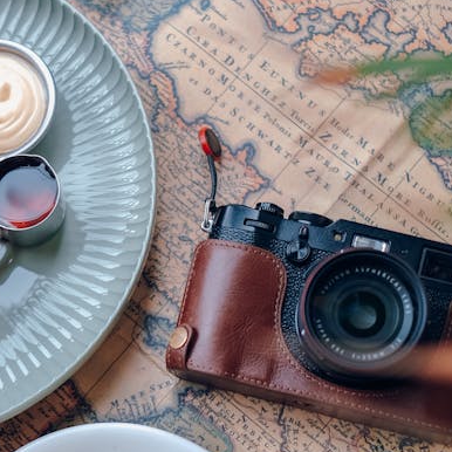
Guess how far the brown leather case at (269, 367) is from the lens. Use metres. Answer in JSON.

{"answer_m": 0.623}

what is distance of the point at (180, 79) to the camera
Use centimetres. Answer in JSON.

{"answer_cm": 67.4}

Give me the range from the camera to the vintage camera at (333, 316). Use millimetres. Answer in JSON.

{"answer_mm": 612}

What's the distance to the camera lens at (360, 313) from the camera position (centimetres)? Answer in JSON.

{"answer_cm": 61.4}

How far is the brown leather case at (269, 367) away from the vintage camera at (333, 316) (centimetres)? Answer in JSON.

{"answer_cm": 3.5}

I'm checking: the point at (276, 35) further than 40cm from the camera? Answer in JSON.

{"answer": true}

